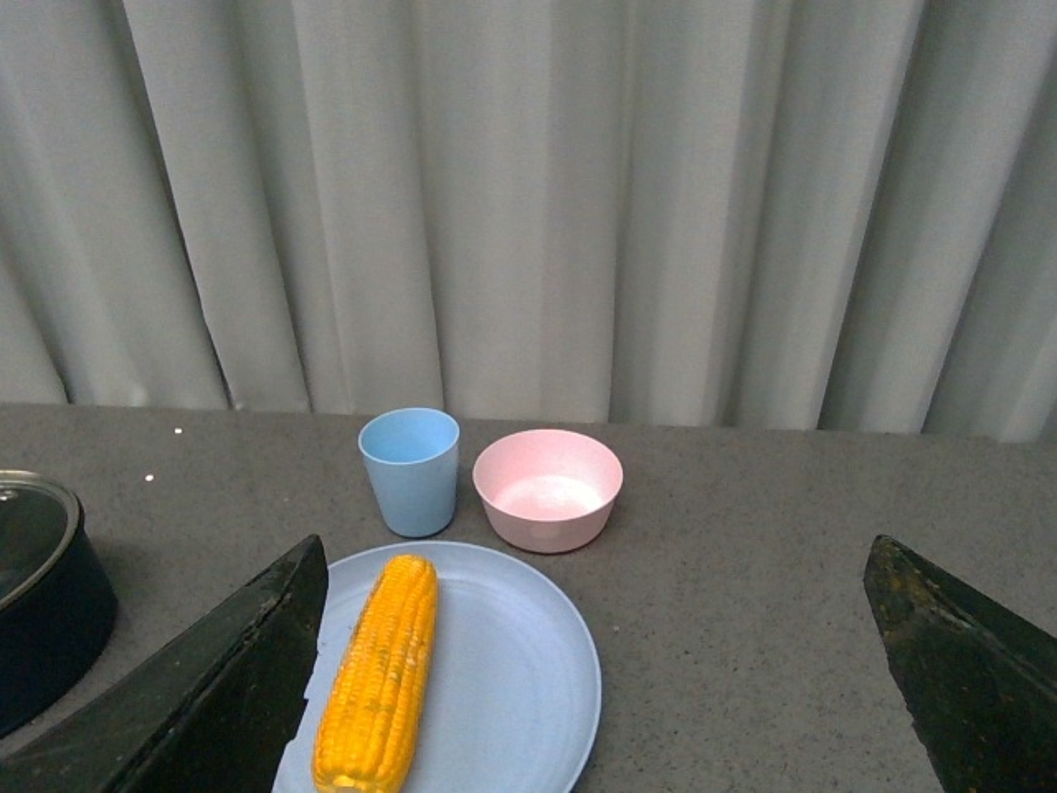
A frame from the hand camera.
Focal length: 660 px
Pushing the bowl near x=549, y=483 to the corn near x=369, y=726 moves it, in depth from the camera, closer
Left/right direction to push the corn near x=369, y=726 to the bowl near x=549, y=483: right.
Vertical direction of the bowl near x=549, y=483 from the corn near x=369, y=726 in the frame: up
